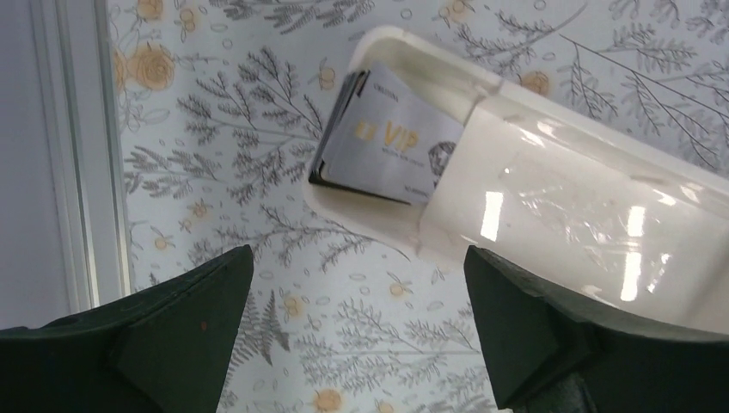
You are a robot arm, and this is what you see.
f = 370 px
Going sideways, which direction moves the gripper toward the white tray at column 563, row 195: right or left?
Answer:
right
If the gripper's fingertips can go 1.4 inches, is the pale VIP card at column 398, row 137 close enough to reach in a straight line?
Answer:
no
